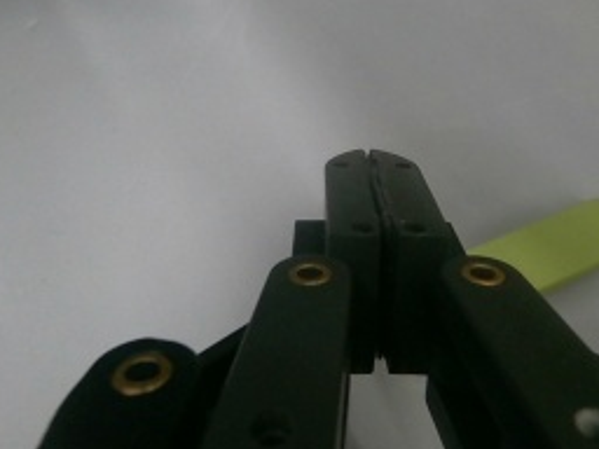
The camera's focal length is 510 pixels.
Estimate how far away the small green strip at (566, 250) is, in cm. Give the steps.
Physical size ≈ 1.3 cm
Opposite edges: (552, 216), (577, 274)
Size in the image = √((577 − 552)² + (274 − 216)²) = 63 px
Distance from the camera = focal length × physical size / size in the image = 510 × 1.3 / 63 = 10.5 cm
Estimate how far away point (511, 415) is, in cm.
5.1
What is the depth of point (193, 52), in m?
0.14
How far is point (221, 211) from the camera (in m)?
0.12
